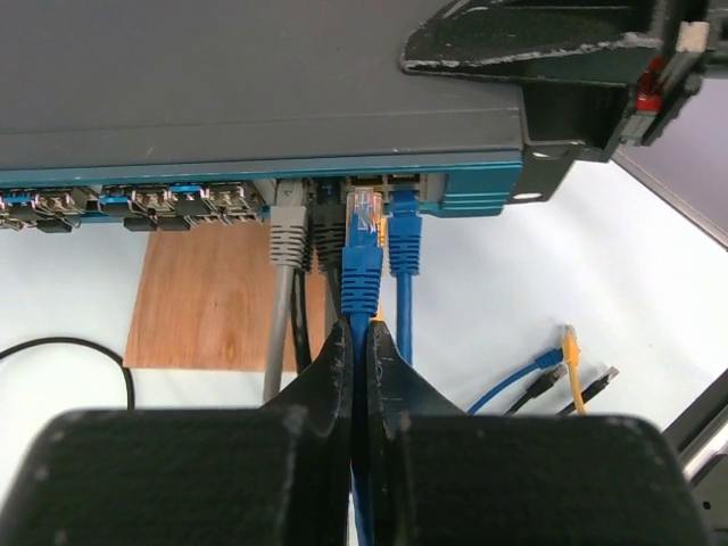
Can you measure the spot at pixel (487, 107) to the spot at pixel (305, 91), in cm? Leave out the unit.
6.5
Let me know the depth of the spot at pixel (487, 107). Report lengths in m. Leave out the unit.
0.153
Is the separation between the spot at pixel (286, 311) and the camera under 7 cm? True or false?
False.
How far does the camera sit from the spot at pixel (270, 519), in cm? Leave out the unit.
3.0
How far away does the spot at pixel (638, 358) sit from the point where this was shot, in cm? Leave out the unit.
41.1
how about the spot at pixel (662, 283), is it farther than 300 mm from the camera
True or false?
True.
